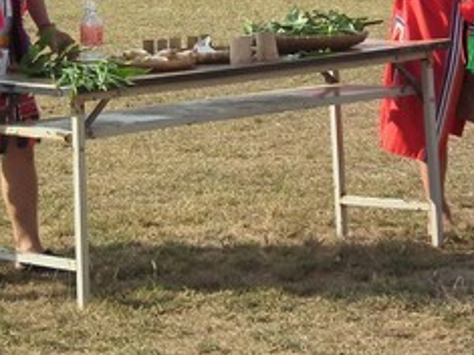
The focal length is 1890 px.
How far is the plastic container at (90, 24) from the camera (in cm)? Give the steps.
Endpoints: (90, 0), (90, 48)
Physical span ≈ 18.2 cm
Apparent span = 48 − 0 = 48 px
Depth = focal length × physical span / apparent span = 1890 × 18.2 / 48 = 716.6 cm
